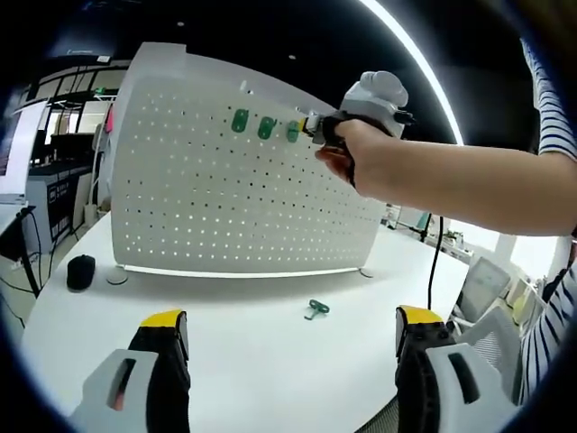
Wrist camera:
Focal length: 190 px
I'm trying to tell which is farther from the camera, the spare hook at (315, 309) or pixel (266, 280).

pixel (266, 280)

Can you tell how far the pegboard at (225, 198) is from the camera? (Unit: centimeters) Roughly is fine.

34

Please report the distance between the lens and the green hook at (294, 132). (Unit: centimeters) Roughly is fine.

35

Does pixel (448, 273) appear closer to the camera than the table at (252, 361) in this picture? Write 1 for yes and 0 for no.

0

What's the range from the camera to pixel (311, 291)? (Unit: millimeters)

425

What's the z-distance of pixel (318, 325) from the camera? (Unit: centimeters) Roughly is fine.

32

